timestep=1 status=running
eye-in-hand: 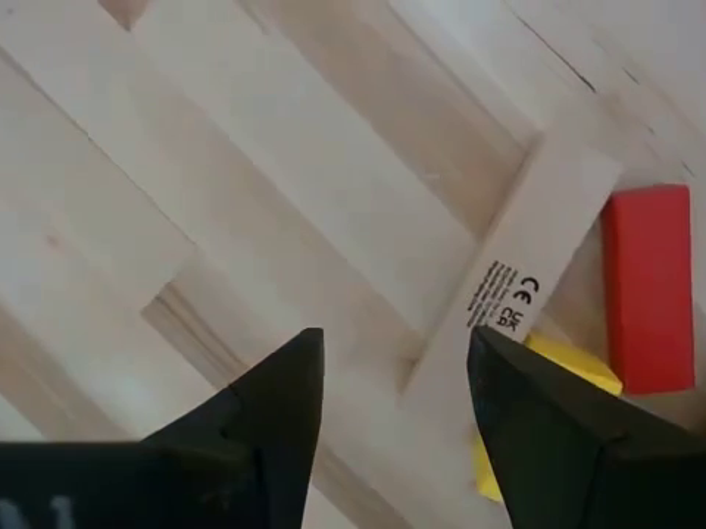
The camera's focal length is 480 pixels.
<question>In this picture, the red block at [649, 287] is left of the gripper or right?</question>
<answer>Right.</answer>
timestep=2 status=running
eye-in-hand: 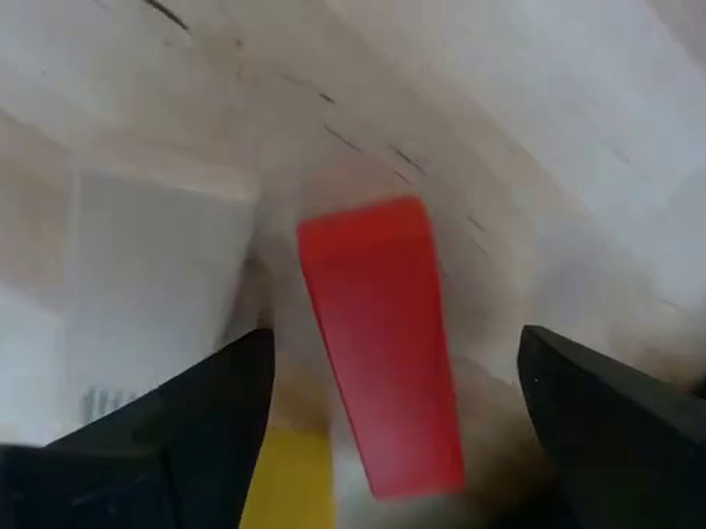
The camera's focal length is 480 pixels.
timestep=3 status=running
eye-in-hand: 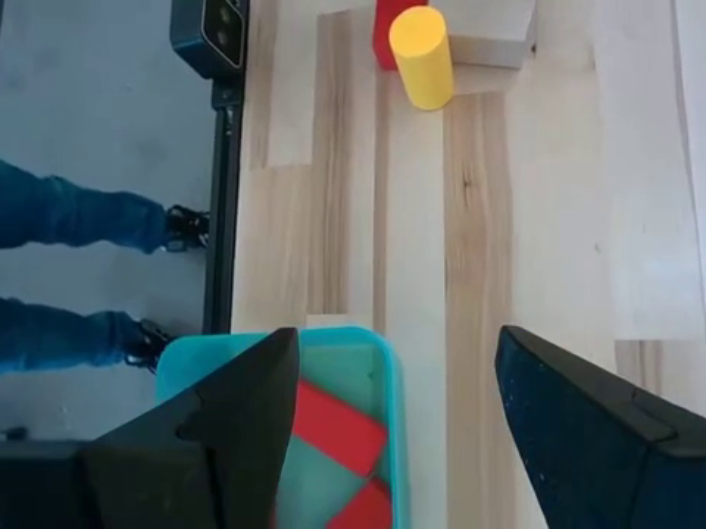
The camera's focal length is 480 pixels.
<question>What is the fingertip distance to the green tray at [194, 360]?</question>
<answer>0.179 m.</answer>
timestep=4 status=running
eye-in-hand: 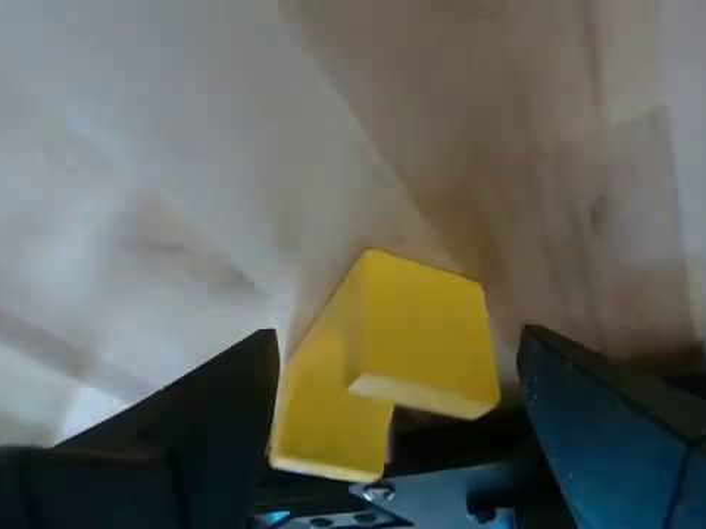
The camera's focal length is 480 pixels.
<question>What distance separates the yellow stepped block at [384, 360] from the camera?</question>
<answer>0.089 m.</answer>
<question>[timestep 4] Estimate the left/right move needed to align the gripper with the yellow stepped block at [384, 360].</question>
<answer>Left by 0.004 m.</answer>
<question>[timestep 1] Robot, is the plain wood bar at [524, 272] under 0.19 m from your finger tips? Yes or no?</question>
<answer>Yes.</answer>
